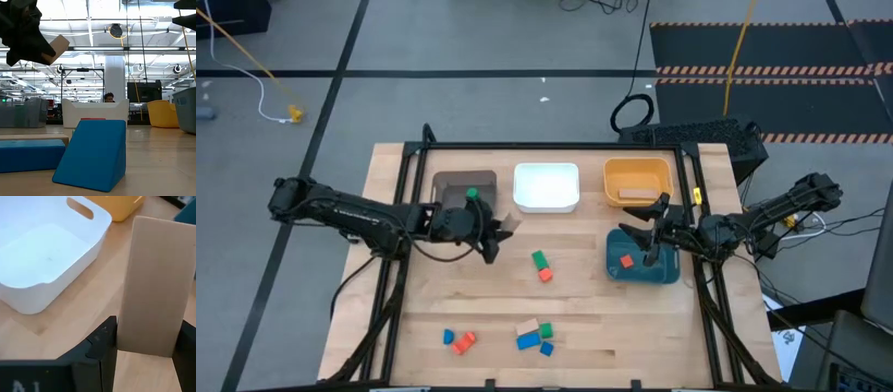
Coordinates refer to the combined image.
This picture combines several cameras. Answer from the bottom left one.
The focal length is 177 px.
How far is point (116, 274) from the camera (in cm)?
32.9
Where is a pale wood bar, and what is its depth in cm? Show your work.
Location: (159, 282)
Edge pixels: (147, 354), (170, 221)
Apparent size = sqrt((170 - 147)^2 + (354 - 221)^2) = 135 px
Actual size: about 6.4 cm
Distance = focal length * actual size / apparent size = 177 * 6.4 / 135 = 8.4 cm
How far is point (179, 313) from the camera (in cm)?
8.4
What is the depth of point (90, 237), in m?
0.329
